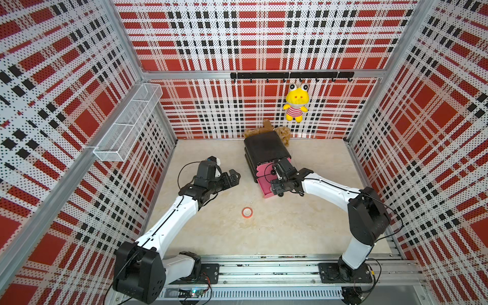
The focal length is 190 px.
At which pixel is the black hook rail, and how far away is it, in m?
(333, 75), 0.908 m
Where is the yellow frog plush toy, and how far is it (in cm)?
(297, 97), 93.5 cm
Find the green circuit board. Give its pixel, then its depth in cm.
(182, 293), 73.8 cm
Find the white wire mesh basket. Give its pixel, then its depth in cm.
(116, 146), 69.7 cm
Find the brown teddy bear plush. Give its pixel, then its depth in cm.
(284, 133), 115.4 cm
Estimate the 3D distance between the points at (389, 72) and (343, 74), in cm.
21.3
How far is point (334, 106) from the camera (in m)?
1.095
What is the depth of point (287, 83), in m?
0.983
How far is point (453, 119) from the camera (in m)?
0.627
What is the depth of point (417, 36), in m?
0.767
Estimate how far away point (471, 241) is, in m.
0.580
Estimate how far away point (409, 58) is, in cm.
80.6
